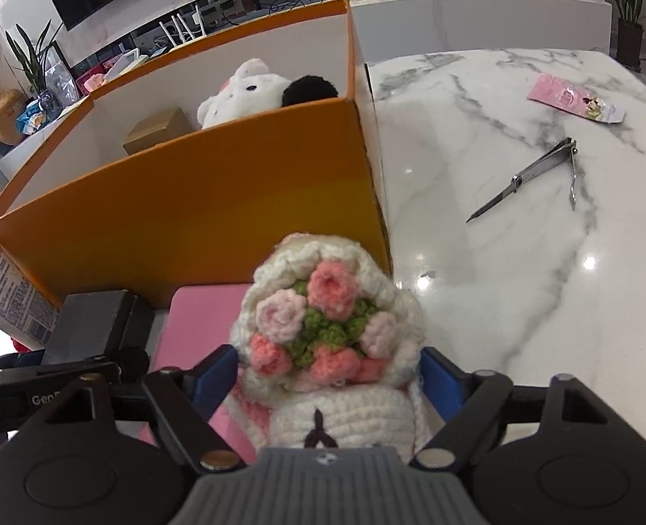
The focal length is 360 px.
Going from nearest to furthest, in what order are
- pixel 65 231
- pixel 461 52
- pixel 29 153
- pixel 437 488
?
pixel 437 488
pixel 65 231
pixel 461 52
pixel 29 153

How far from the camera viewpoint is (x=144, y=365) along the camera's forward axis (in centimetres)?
20.3

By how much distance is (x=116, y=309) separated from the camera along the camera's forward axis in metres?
0.205

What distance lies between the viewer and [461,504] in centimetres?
4.3

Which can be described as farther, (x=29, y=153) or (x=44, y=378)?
(x=29, y=153)

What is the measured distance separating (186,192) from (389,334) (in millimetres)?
107

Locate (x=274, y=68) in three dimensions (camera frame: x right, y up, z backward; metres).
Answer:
(-0.045, 0.177, -0.300)

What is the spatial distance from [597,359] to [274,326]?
158mm

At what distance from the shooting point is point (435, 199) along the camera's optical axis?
0.239 metres

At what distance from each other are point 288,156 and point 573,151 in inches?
8.90

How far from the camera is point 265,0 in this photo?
50.07 inches

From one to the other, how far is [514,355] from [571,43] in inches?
59.87

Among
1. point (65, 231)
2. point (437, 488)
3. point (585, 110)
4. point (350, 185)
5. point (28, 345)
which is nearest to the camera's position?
point (437, 488)

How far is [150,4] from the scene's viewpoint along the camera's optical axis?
4.036 feet

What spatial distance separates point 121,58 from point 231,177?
178.5 centimetres

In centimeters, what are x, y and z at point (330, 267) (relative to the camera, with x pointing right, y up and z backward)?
(0.2, -0.2, -11.3)

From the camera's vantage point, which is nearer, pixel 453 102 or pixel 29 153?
pixel 453 102

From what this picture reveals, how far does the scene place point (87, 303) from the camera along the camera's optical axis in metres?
0.216

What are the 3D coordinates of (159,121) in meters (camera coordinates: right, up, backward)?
(-0.160, 0.138, -0.316)

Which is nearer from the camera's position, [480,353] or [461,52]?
[480,353]

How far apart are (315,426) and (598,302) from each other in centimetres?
16.5

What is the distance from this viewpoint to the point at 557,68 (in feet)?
1.065

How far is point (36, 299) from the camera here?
0.216 meters
